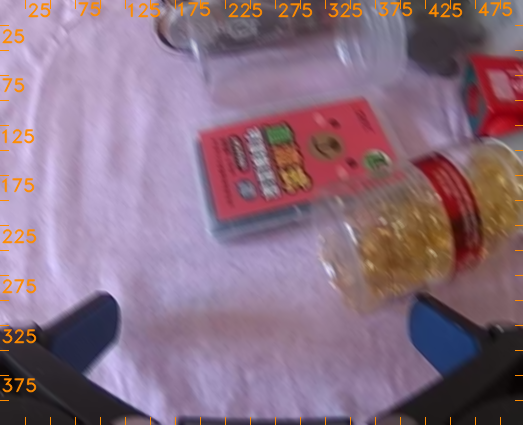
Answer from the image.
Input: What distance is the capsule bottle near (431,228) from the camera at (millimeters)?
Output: 125 mm
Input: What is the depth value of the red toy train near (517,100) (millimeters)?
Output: 168 mm
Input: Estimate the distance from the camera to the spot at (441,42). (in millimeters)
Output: 189 mm
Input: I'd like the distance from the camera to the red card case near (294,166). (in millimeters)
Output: 176 mm
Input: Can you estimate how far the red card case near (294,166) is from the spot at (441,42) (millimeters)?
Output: 97 mm
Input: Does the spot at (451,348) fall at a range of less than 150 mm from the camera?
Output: Yes
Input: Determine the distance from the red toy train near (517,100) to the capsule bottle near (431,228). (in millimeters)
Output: 93 mm
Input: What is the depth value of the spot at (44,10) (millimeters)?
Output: 253 mm
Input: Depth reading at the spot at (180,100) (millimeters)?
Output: 208 mm
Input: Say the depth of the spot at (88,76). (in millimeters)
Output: 220 mm
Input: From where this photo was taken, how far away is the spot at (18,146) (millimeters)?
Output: 200 mm
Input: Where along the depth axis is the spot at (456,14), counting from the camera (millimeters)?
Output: 181 mm
